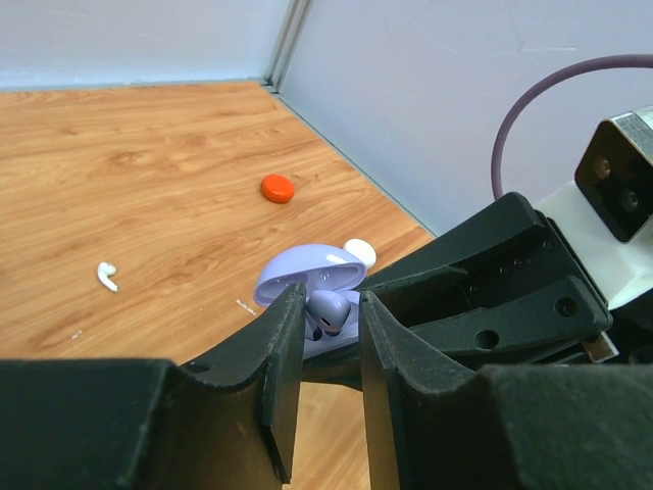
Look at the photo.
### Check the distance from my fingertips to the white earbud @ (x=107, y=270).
That's about 13 inches.

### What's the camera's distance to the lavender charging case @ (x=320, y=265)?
It's about 6 inches away.

